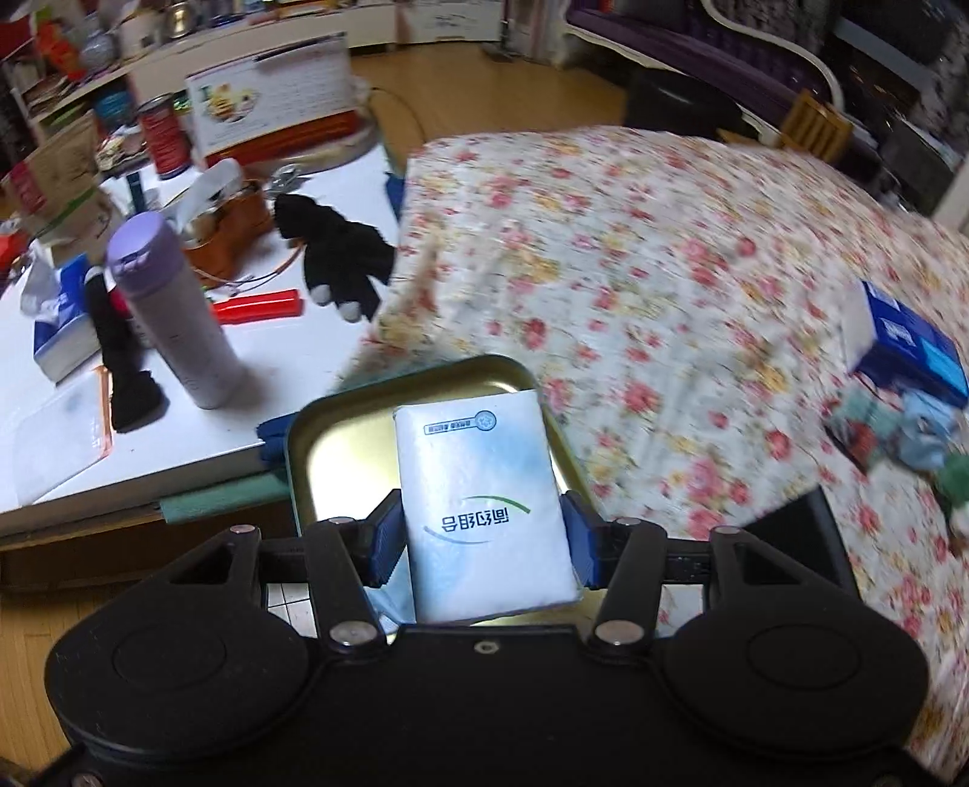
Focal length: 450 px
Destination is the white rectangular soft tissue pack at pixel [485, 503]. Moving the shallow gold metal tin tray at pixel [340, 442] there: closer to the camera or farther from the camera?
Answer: closer
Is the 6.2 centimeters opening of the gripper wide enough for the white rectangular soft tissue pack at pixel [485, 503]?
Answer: yes
